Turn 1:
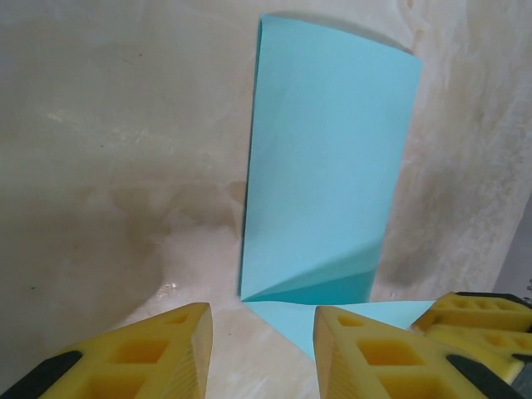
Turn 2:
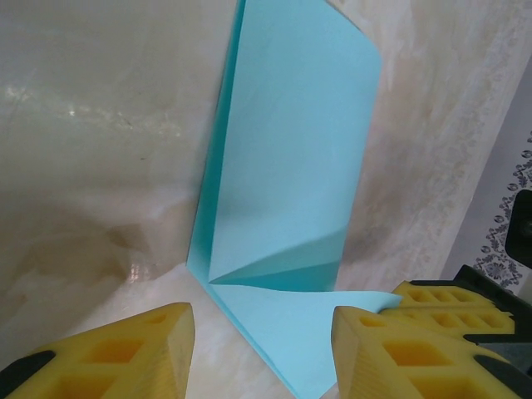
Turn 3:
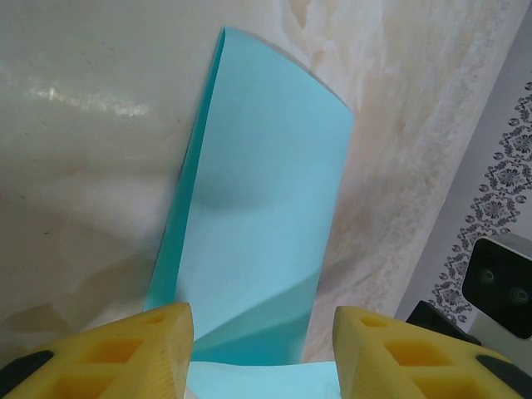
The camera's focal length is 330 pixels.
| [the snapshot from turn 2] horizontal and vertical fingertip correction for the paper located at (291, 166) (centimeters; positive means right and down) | [1.1, -2.6] |
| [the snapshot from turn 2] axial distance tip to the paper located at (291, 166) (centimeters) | 5.8 |
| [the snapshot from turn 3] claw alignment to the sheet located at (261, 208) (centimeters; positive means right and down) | [0.0, -1.3] |
